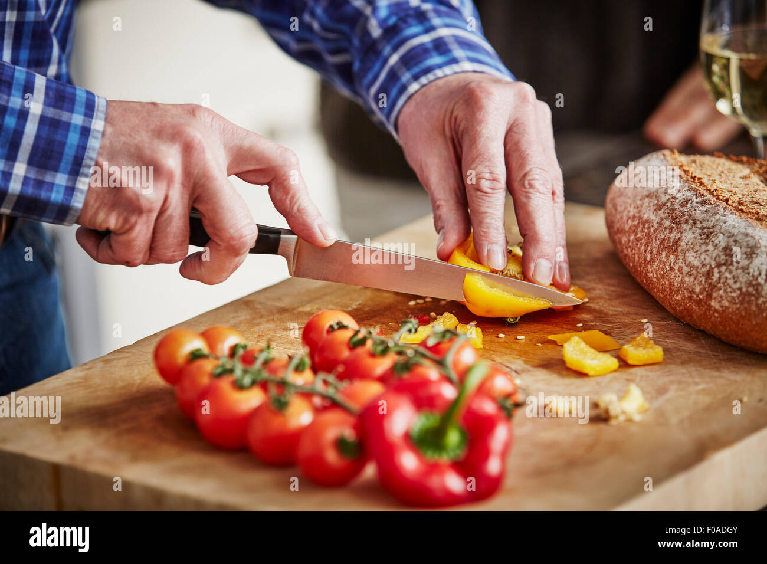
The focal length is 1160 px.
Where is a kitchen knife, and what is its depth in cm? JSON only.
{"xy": [376, 268], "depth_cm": 80.9}
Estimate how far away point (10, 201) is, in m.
0.696
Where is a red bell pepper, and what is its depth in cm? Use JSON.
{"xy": [437, 440], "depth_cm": 58.6}
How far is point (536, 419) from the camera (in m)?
0.682
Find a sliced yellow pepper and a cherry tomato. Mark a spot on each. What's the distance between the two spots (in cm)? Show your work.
Sliced yellow pepper: pixel (498, 295), depth ≈ 79.1 cm
Cherry tomato: pixel (330, 449), depth ≈ 60.3 cm
Offset across the image ≈ 13.1 cm
Depth offset = 79.1 − 60.3 = 18.8 cm
Distance = √(offset across the image² + depth offset²) = √(13.1² + 18.8²) = 22.9 cm
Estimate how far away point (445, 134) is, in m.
0.871
